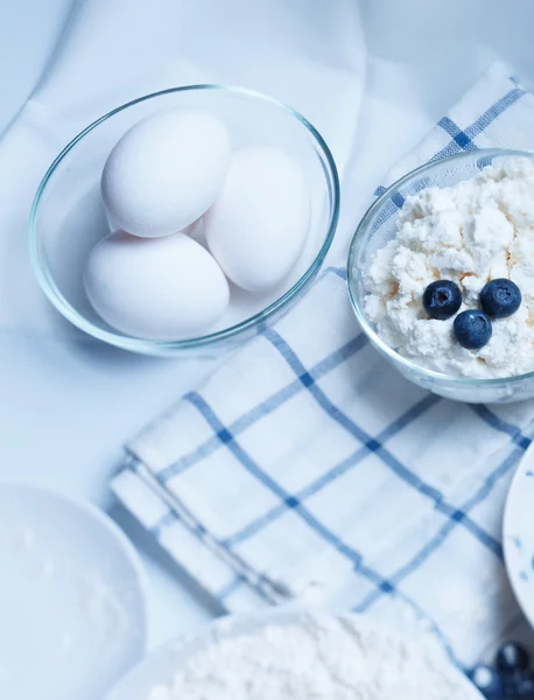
What is the distance between the camera and the glass bowl rim near (216, 335)? -> 584 mm.
how wide the glass bowl rim near (216, 335) is? -> 128 mm.
Range to the clear glass bowl near (88, 221)? -> 623 mm.
How wide is the white egg near (155, 286), for grasping purposes? -> 41 mm.
Tell me the width of the clear glass bowl near (88, 221) in the real world. -> 133 mm.
Compute the depth of the white egg near (155, 286) in camera coordinates. -> 569 mm.
